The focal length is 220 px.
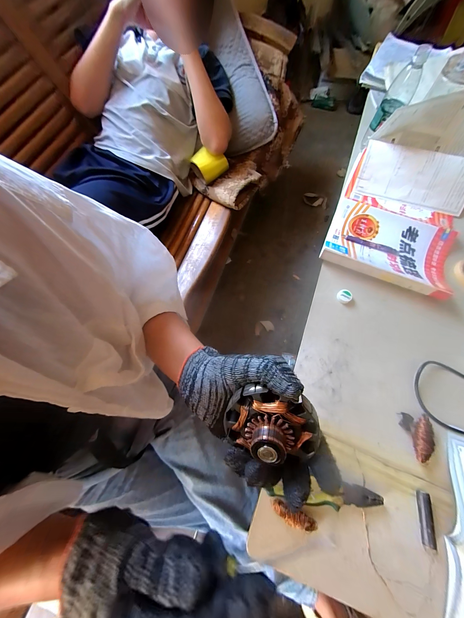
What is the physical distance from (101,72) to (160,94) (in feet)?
0.620

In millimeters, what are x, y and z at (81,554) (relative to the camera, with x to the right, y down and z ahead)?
(-109, 179, 158)

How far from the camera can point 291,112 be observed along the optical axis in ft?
2.766

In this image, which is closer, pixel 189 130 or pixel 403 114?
pixel 403 114

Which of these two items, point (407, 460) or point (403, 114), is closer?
point (407, 460)

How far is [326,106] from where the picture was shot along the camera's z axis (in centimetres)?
132.1

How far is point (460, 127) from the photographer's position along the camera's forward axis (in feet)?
1.787

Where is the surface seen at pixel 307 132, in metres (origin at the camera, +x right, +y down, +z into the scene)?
(0.440, -1.028, 1.283)

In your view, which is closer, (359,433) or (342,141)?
(359,433)

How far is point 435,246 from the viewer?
1.778 feet

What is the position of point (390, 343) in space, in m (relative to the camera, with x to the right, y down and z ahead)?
(0.343, 0.076, 0.464)

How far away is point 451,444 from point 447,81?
90.6cm

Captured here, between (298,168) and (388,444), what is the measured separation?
128.9 centimetres

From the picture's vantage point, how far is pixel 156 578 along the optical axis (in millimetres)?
134

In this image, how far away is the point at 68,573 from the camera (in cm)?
15.5

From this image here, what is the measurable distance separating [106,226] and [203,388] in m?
0.191

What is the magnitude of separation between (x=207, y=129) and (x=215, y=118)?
0.130 ft

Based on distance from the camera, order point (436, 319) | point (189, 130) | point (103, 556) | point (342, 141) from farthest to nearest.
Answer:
1. point (342, 141)
2. point (189, 130)
3. point (436, 319)
4. point (103, 556)

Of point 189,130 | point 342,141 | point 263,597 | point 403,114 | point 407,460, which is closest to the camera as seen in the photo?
point 263,597

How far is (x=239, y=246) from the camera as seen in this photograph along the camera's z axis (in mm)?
1060

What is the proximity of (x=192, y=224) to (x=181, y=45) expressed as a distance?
3.686 ft

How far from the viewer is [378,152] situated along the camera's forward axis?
593 millimetres

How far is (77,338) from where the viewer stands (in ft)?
0.647
